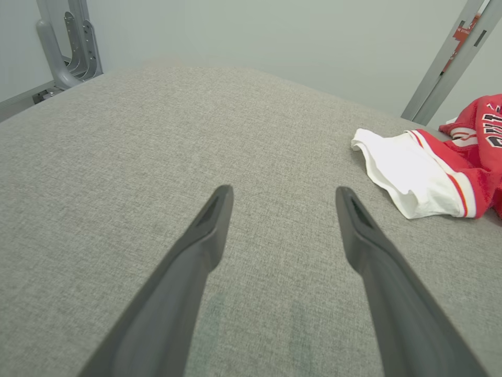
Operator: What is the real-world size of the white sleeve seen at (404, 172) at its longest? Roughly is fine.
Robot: 4 inches
